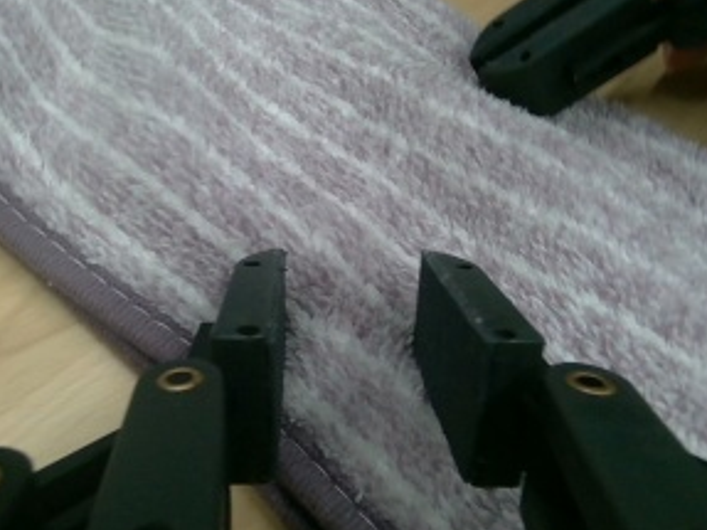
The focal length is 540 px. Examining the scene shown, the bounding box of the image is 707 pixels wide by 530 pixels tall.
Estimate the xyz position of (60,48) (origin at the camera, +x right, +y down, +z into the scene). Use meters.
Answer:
(-0.079, -0.059, 0.137)

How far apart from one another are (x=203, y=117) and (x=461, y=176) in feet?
0.23

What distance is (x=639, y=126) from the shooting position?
17.0 centimetres

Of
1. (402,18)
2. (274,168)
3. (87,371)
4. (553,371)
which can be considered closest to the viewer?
(553,371)

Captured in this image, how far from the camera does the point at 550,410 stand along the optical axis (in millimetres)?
66

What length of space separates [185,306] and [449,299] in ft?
0.15

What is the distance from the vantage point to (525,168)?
149mm

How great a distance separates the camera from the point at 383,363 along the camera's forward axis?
96 mm

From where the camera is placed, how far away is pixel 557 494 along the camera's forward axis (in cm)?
6.4

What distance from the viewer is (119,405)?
102mm

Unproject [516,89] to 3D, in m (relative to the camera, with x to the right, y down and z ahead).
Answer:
(0.045, -0.049, 0.153)

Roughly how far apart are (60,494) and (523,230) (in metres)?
0.12

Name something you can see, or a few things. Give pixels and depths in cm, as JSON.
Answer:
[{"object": "towel", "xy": [149, 129], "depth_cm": 12.2}]

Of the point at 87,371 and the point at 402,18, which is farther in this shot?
the point at 402,18

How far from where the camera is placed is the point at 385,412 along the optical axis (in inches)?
3.54

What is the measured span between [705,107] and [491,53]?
0.272ft

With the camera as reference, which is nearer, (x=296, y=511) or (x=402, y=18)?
(x=296, y=511)

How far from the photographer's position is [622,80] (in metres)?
0.19
